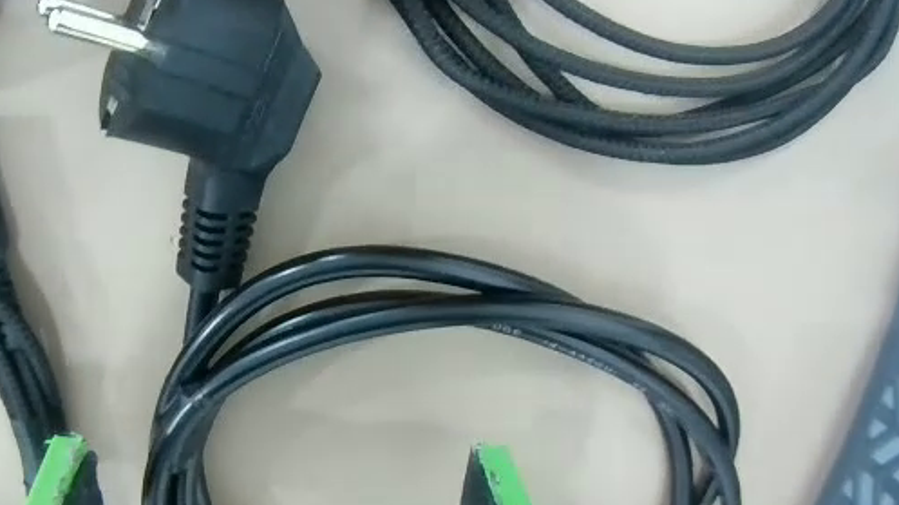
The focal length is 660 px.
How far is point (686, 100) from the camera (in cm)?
14.0
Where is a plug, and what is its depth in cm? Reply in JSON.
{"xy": [212, 75], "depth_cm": 10.6}
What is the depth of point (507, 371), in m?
0.160
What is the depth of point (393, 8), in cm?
13.2
